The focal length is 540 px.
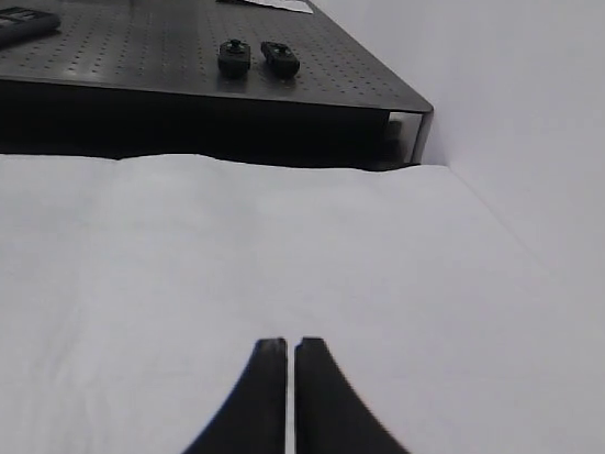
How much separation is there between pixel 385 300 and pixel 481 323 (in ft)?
0.23

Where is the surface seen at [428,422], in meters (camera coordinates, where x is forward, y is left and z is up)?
(0.326, -0.075, -0.116)

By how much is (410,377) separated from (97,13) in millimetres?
751

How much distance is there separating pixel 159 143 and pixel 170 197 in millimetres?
158

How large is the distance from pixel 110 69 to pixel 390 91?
1.148 ft

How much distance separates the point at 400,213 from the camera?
52.8 cm

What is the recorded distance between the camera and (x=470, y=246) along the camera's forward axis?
0.49 meters

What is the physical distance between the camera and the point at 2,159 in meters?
0.51

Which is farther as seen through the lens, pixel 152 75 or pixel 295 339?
pixel 152 75

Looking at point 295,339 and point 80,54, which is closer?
point 295,339

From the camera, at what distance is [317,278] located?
1.394ft

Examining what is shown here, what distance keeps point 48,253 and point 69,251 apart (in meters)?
0.01

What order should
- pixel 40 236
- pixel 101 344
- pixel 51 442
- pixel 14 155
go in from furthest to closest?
pixel 14 155 → pixel 40 236 → pixel 101 344 → pixel 51 442

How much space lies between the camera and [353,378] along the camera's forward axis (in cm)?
34.5

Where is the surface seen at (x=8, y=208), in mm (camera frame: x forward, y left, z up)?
(447, 247, 16)

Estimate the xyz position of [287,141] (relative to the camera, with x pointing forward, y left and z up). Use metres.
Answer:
(0.657, 0.019, 0.106)

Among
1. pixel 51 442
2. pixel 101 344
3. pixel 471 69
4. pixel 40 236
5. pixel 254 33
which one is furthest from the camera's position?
pixel 254 33

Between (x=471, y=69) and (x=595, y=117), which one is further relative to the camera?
(x=471, y=69)

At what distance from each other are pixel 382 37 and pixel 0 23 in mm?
537

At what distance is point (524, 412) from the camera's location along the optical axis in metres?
0.34

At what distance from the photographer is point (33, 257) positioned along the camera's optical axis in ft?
1.31

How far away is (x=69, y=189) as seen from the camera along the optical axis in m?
0.48

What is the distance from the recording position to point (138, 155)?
612 millimetres
